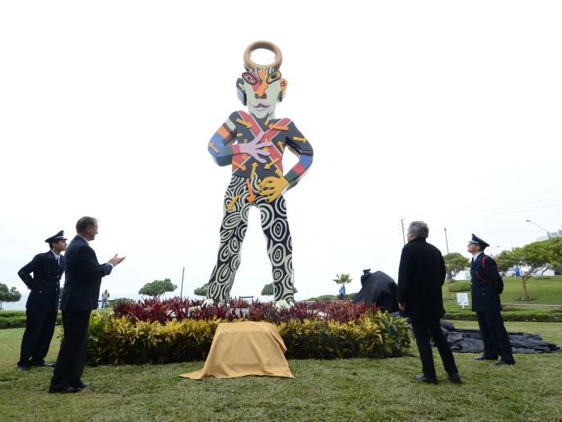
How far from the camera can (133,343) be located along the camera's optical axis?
5.03 metres

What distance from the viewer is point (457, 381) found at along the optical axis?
4.05m

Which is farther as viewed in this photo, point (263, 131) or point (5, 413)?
point (263, 131)

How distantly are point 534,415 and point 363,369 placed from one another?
1884 millimetres

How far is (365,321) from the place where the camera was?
19.1 ft

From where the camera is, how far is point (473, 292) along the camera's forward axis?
5771 mm

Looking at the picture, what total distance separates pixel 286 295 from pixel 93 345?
3977 mm

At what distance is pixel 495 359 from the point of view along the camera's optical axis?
5512 mm

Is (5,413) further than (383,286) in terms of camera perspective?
No

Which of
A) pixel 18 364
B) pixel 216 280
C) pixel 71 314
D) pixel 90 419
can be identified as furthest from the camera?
pixel 216 280

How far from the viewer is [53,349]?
23.1 ft

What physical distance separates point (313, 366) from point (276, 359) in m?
0.60

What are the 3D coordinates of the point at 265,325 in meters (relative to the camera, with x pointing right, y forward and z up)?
(-0.19, 4.78, -1.39)

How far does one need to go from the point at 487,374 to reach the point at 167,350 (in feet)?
12.7

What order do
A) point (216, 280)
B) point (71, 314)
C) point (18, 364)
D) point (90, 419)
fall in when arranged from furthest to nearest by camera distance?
point (216, 280), point (18, 364), point (71, 314), point (90, 419)

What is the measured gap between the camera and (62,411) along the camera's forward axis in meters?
3.11

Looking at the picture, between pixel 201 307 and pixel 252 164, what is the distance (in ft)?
12.2

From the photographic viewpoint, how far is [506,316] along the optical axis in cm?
1360

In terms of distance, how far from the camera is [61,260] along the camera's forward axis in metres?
5.60

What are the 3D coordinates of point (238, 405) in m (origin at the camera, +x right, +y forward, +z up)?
(-0.35, 3.20, -1.59)

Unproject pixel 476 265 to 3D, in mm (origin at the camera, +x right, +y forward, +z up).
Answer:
(2894, 5834, -808)

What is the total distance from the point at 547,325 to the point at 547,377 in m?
9.24

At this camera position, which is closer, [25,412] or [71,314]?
[25,412]
